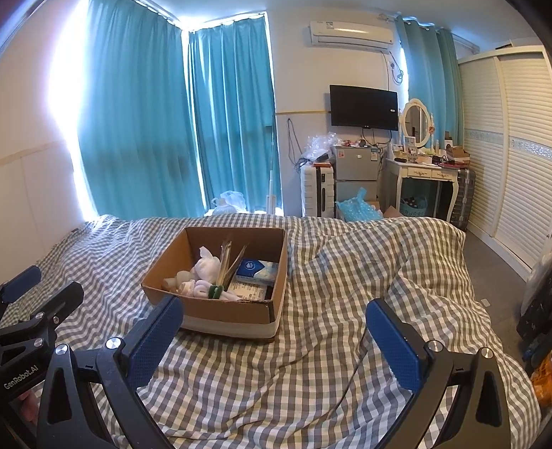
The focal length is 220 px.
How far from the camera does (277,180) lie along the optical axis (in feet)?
7.903

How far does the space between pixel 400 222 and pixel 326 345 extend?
31.4 centimetres

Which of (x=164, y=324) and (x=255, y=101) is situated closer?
(x=164, y=324)

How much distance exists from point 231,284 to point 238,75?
2355 millimetres

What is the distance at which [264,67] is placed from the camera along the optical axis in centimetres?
193.0

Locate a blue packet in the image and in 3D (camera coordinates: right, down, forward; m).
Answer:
(256,269), at (-0.034, 0.079, 0.380)

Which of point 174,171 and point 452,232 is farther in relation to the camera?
point 174,171

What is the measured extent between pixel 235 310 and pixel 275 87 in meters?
2.269

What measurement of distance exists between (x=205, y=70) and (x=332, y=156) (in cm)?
171.6

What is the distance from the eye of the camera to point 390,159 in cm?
190.6

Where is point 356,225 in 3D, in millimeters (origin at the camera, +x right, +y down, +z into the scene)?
(250, 1, 648)

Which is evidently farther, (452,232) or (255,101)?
(255,101)

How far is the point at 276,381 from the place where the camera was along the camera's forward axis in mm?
250

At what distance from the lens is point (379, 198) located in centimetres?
202.0

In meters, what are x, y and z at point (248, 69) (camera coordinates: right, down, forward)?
(-0.295, -1.680, 1.933)

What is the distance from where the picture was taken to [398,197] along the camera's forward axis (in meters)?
1.824

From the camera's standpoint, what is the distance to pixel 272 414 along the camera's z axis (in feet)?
0.671

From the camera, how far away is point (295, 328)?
34.8 cm
